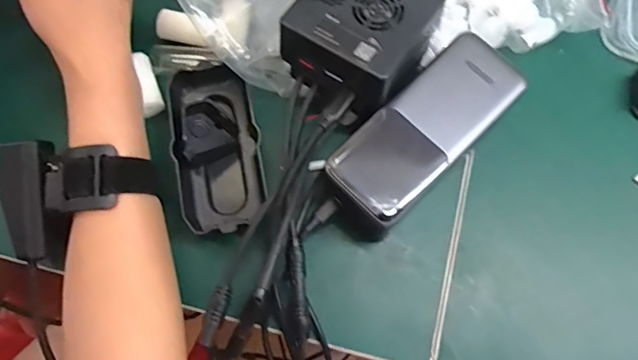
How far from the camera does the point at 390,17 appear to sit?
293mm

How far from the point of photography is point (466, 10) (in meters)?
0.358

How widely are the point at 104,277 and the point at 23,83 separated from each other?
173mm

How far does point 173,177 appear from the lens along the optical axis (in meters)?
0.313

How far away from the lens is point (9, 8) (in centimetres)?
37.1

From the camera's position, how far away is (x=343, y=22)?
11.52 inches

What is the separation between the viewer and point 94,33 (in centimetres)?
29.0

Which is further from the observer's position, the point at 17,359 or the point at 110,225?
the point at 17,359

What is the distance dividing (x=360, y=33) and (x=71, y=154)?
0.173 meters

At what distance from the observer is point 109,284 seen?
0.271 m

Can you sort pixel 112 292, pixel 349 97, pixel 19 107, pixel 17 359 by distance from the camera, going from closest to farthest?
1. pixel 112 292
2. pixel 349 97
3. pixel 19 107
4. pixel 17 359

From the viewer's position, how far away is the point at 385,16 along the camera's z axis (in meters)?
0.294

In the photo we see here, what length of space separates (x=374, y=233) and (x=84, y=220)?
0.562ft

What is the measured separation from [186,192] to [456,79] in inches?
7.21

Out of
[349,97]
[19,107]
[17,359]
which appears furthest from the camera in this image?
[17,359]

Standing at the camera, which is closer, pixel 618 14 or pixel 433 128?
pixel 433 128

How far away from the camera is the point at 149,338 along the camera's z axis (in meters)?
0.268

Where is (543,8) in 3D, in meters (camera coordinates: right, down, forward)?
(0.160, -0.122, 0.362)

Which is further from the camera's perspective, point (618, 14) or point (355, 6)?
point (618, 14)

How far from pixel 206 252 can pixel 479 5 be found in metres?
0.252

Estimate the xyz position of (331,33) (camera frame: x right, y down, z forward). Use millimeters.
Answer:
(7, -84, 291)

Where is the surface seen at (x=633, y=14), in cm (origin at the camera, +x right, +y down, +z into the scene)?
(22.4, -11.8, 36.2)

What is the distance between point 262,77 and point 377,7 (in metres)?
0.094
